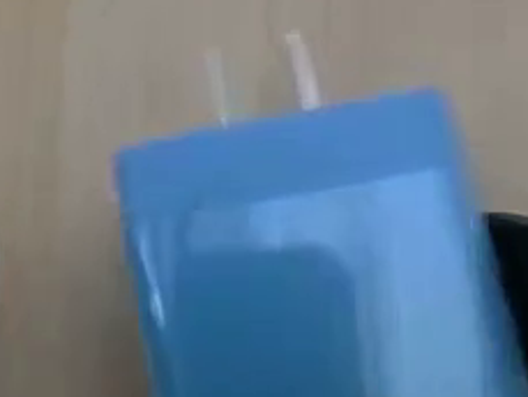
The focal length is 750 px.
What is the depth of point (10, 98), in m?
0.133
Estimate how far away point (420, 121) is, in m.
0.096
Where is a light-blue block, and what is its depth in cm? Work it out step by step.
Position in the image: (326, 298)
Edges: (150, 379), (508, 311)
Span in pixels = √((508 - 150)² + (379 - 311)²) = 364 px
Real span ≈ 4.4 cm
Depth = focal length × real span / span in pixels = 750 × 4.4 / 364 = 9.1 cm
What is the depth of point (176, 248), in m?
0.094
